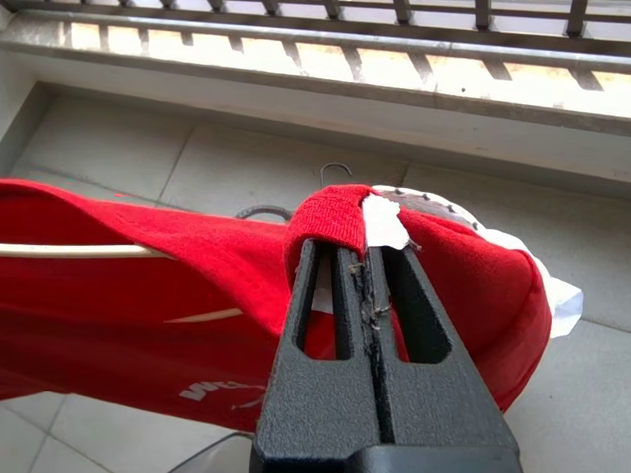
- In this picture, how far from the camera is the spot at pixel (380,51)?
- Roughly 86.2 cm from the viewpoint.
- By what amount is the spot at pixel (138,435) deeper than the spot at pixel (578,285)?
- The gap is 18.1 cm.
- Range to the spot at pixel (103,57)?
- Its depth is about 114.0 cm.
